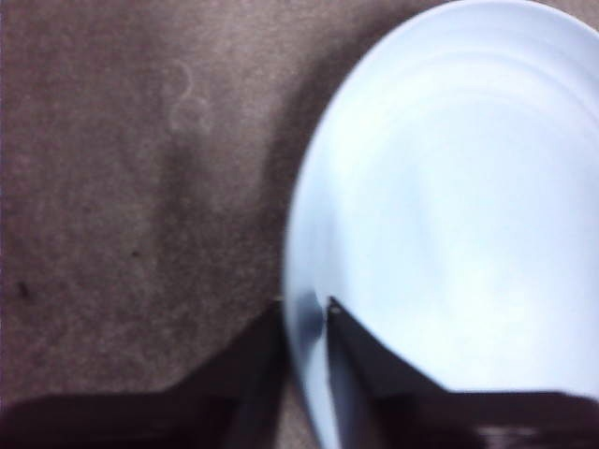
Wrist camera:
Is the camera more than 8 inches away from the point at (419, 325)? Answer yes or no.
No
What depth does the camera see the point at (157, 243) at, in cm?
13.1 centimeters from the camera.
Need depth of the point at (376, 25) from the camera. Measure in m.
It's roughly 0.167 meters from the lens.
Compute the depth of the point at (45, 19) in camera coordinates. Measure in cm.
Its depth is about 12.6 centimeters.
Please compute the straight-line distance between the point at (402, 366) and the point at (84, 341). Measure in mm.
Roughly 90 millimeters in a straight line.
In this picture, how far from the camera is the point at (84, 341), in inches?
4.8 inches from the camera.
